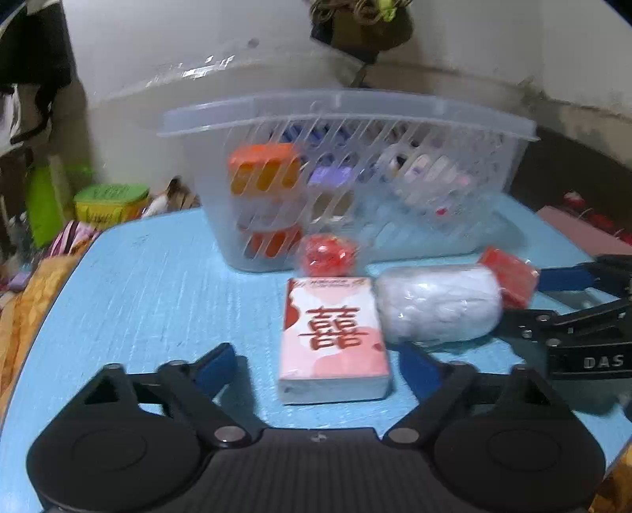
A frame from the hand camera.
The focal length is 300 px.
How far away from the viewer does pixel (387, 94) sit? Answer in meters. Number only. 0.135
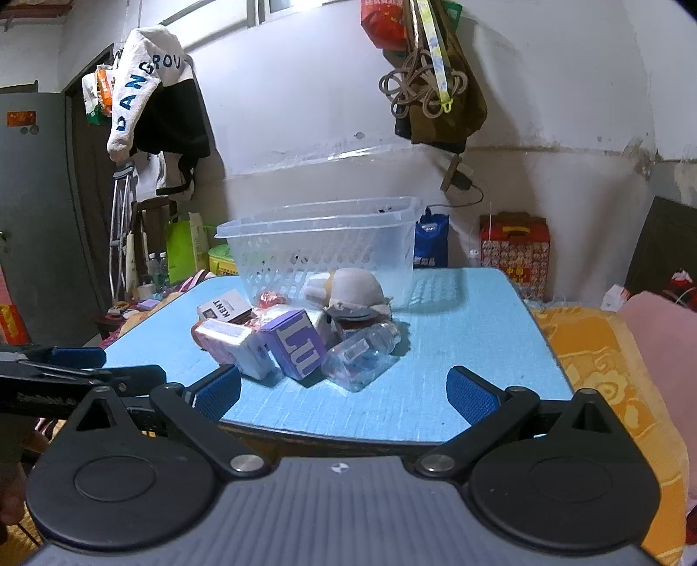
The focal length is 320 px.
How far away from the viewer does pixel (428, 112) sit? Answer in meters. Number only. 0.752
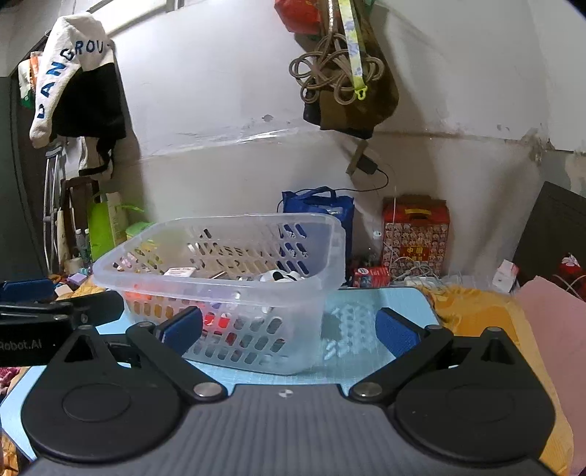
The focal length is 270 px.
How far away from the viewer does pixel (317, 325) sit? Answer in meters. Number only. 0.248
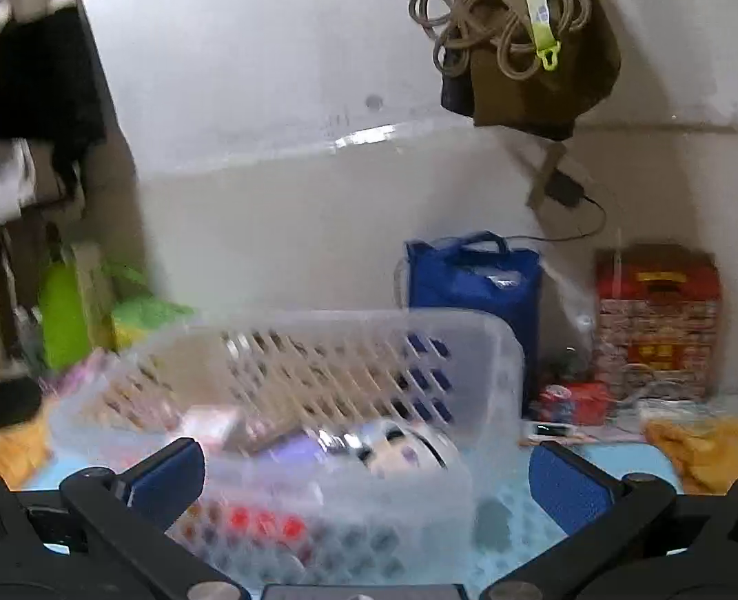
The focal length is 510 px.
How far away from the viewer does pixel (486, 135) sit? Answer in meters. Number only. 0.901
